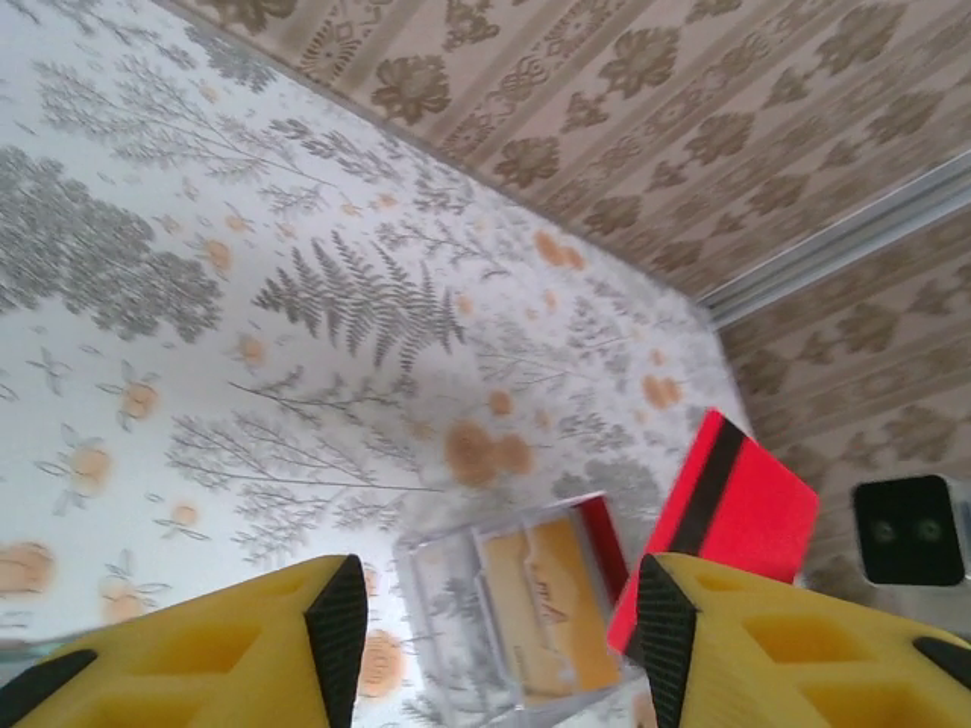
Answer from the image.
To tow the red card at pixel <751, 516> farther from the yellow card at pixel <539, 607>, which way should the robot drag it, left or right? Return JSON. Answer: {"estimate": "right"}
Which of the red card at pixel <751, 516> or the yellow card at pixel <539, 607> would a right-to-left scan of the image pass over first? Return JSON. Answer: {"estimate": "the red card"}
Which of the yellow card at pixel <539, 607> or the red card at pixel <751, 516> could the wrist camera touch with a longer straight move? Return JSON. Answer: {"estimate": "the yellow card"}
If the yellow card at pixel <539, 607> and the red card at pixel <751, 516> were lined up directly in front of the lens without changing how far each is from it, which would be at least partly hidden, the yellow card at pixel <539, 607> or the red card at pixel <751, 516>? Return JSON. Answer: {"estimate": "the yellow card"}
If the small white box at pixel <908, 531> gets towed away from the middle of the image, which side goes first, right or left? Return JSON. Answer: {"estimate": "right"}
